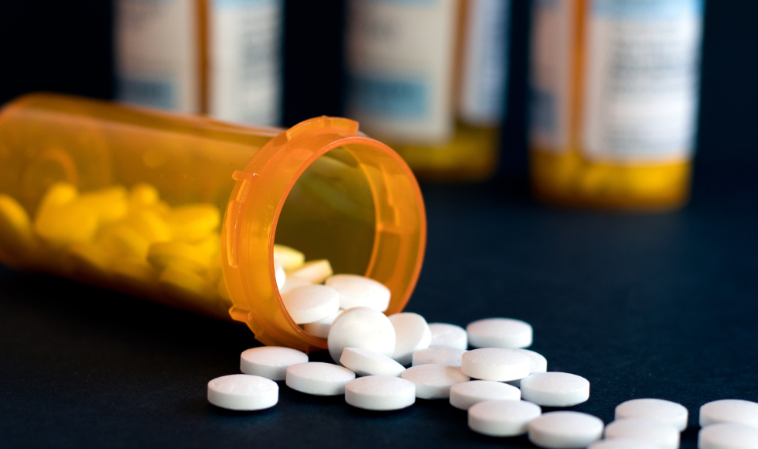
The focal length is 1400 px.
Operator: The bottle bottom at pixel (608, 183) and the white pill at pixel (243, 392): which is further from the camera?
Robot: The bottle bottom
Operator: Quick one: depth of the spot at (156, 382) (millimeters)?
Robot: ~197 millimeters
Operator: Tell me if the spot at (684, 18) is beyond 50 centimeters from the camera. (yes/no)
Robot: No
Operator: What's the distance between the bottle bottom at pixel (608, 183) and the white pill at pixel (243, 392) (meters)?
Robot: ~0.134 meters
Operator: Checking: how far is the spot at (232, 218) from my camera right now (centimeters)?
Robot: ~19.9 centimeters
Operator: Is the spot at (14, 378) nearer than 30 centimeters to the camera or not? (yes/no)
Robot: Yes
